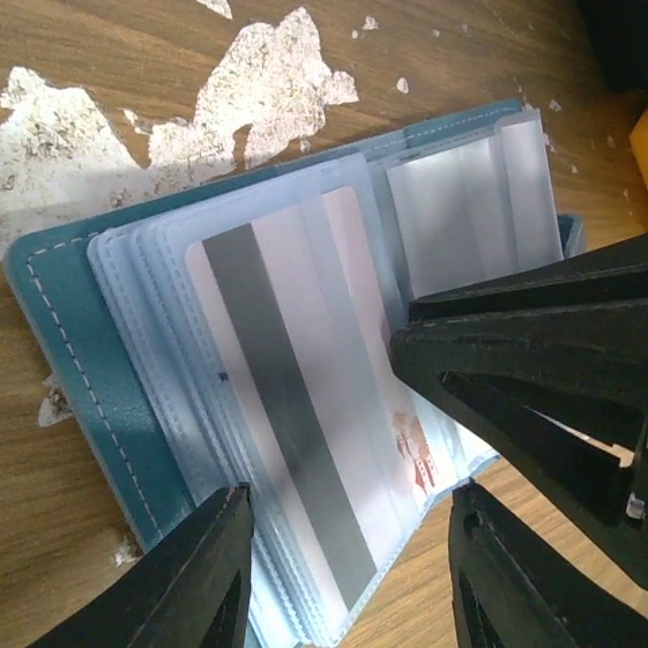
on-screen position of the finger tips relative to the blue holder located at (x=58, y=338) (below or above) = below
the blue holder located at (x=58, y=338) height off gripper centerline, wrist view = 3.3 centimeters up
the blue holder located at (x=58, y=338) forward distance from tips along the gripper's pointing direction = 0.8 centimeters
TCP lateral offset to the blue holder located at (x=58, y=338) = 4.9 centimeters left
